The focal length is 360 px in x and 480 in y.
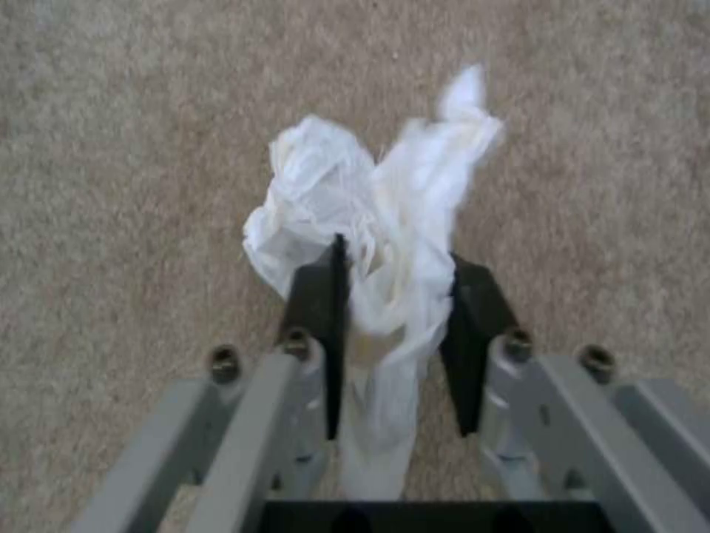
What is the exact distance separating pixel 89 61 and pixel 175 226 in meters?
0.07

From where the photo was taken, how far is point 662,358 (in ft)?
0.44

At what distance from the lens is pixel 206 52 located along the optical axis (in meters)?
0.15

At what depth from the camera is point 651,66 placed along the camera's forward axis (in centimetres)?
16.1

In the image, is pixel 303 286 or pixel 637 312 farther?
pixel 637 312

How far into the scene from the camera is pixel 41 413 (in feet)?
0.39

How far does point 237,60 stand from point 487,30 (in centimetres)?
10.9

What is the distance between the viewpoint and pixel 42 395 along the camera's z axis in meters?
0.12

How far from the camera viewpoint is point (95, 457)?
117 mm

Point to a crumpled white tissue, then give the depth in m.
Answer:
(370, 215), 0.117 m

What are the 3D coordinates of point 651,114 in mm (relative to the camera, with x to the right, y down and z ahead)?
(127, -49, 156)

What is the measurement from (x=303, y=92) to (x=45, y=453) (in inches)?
5.17

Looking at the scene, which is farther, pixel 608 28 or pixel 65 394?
pixel 608 28

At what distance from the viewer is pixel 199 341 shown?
0.13 m

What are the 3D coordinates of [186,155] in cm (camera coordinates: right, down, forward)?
(-6.7, -3.2, 13.9)

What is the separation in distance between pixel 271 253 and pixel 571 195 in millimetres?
120

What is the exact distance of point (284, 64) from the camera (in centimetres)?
15.0
